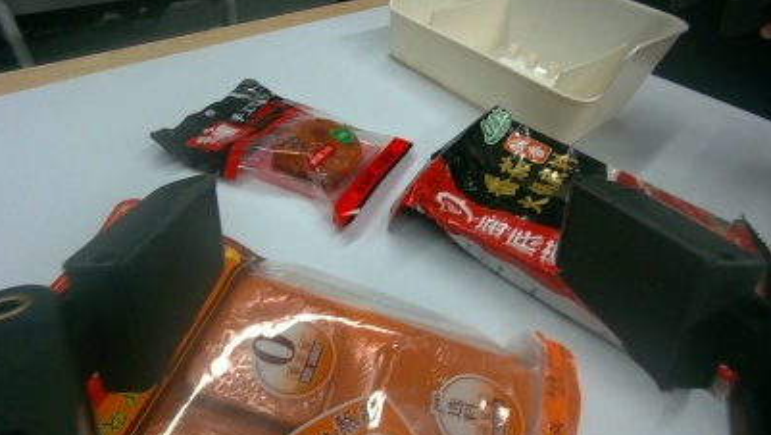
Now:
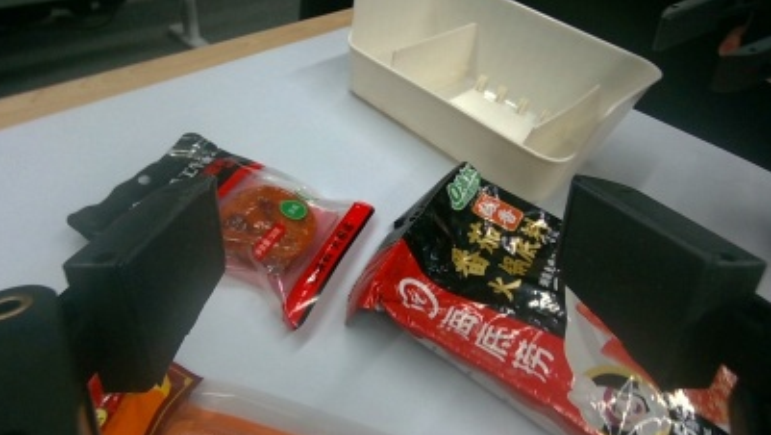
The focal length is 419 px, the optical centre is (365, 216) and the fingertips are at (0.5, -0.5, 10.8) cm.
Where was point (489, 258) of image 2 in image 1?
[519, 183]
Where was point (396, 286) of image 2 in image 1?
[435, 195]
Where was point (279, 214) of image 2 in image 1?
[330, 138]
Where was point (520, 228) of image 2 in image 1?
[548, 161]
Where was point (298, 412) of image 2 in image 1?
[349, 290]
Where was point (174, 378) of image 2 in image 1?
[242, 253]
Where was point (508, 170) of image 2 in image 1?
[538, 113]
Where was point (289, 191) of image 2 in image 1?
[338, 123]
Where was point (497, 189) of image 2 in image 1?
[527, 129]
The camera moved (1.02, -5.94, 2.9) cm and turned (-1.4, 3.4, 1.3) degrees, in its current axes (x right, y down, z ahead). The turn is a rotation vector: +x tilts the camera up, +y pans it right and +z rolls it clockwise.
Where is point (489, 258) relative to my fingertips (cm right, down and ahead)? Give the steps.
In image 1: (519, 183)
Lens distortion: small
Corrected for the turn = (519, 183) rotated by (1.4, -3.4, -1.3) degrees = (491, 170)
Disparity in y = 170 − 258 = -88 px
Pixels from centre = 170 − 216 = -46 px
Depth = (focal length × move down − pixels from centre × move ahead) ÷ disparity = (419 × (-5.94) − (-46) × 2.9) ÷ (-88) = (-2488.86 − (-133.4)) ÷ (-88) = -2355.46 ÷ (-88) = 26.8 cm
Right of the camera = (x − centre x) × depth ÷ focal length = (489 − 365) × 26.8 ÷ 419 = 7.9 cm
Down from the camera = (y − centre y) × depth ÷ focal length = (258 − 216) × 26.8 ÷ 419 = 2.7 cm
From the fingertips = (right, down, depth) − fingertips = (7.9, 2.7, 26.8) − (0.5, -0.5, 10.8) = (7.4, 3.2, 16.0) cm
Would the fingertips close on that exact spot? no
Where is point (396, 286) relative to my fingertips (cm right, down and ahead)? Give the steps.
In image 1: (435, 195)
Lens distortion: small
Corrected for the turn = (435, 195) rotated by (1.4, -3.4, -1.3) degrees = (409, 184)
Disparity in y = 184 − 286 = -102 px
Pixels from centre = 184 − 216 = -32 px
Depth = (focal length × move down − pixels from centre × move ahead) ÷ disparity = (419 × (-5.94) − (-32) × 2.9) ÷ (-102) = (-2488.86 − (-92.8)) ÷ (-102) = -2396.06 ÷ (-102) = 23.5 cm
Right of the camera = (x − centre x) × depth ÷ focal length = (396 − 365) × 23.5 ÷ 419 = 1.7 cm
Down from the camera = (y − centre y) × depth ÷ focal length = (286 − 216) × 23.5 ÷ 419 = 3.9 cm
From the fingertips = (right, down, depth) − fingertips = (1.7, 3.9, 23.5) − (0.5, -0.5, 10.8) = (1.2, 4.4, 12.7) cm
Would the fingertips close on that exact spot? no
